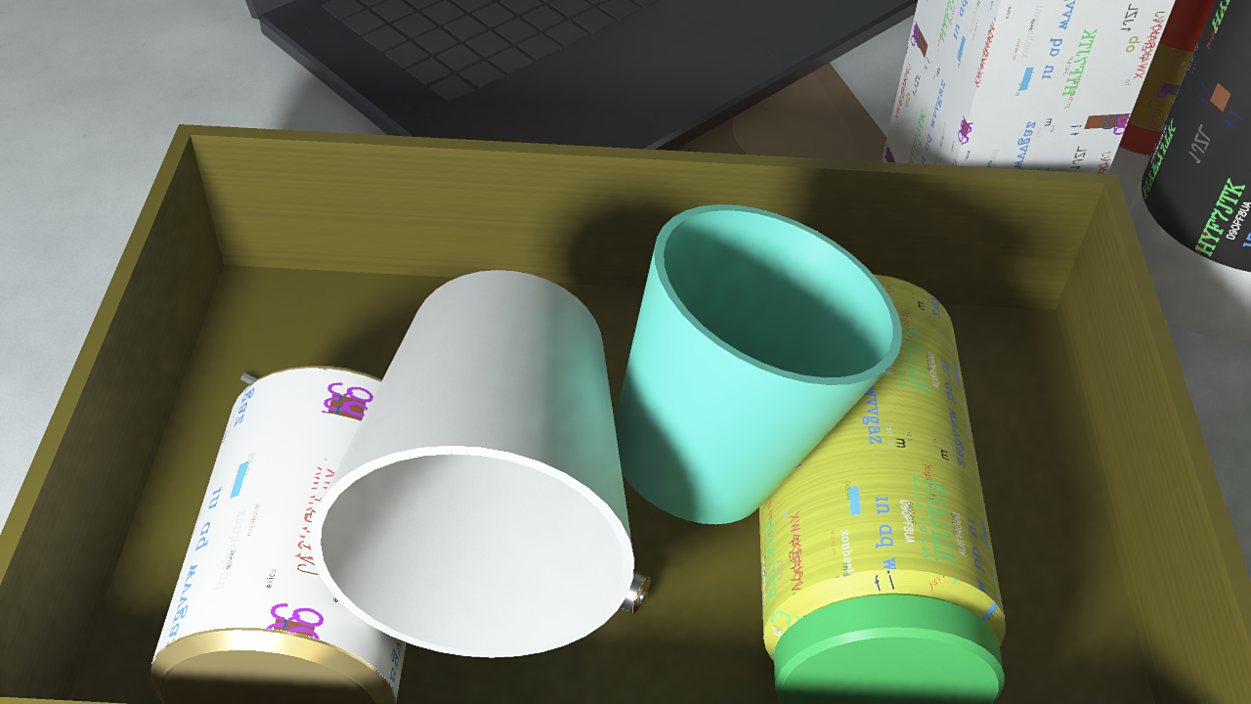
<question>quick q: the cup at pixel [482, 516] under 20 centimeters from the cam? Write 1 for yes and 0 for no.</question>
<answer>0</answer>
<question>What's the depth to the spot at pixel [918, 67], in cm?</question>
<answer>roughly 58 centimeters</answer>
<question>What is the range offset of the spot at pixel [1029, 527] behind the can at pixel [264, 566], in cm?</question>
<answer>roughly 11 centimeters</answer>
